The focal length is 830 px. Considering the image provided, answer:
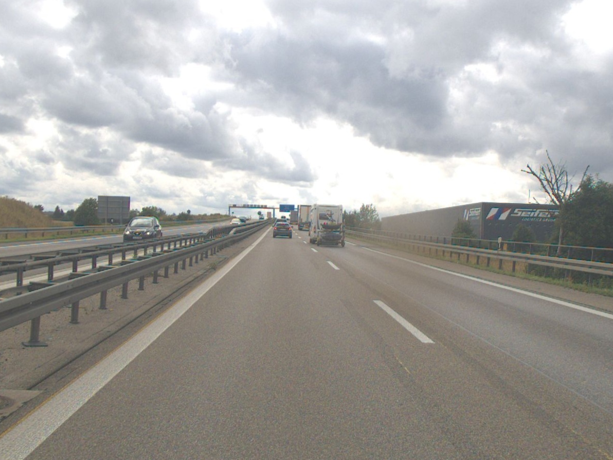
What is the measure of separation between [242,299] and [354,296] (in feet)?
8.51

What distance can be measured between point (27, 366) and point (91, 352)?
1253 millimetres

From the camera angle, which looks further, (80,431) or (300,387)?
(300,387)

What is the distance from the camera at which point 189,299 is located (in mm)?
16355

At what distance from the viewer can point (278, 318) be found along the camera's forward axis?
13361mm

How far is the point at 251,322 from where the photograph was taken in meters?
12.7

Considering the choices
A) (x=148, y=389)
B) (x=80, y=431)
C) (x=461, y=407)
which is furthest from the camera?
(x=148, y=389)

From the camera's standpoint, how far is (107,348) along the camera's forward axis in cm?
1014

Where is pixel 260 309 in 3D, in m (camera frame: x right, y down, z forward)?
(-0.82, 1.33, 14.67)

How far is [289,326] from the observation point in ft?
40.6

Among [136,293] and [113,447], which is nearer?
[113,447]

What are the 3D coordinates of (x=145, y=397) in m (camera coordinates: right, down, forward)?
(-1.41, 1.40, 7.27)

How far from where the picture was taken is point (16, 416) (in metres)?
6.51

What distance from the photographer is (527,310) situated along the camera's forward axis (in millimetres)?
15458

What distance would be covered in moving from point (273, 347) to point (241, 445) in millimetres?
4535

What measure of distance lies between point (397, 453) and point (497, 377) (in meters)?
3.24

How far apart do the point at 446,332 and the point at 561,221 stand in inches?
971

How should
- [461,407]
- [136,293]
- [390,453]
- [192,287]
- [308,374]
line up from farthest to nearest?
1. [192,287]
2. [136,293]
3. [308,374]
4. [461,407]
5. [390,453]

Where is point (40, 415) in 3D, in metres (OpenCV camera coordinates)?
(-2.06, 1.37, 6.46)

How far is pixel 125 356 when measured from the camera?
939 cm

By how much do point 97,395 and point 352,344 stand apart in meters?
4.11

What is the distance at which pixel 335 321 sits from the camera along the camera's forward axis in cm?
1306

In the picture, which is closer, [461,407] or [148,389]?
[461,407]
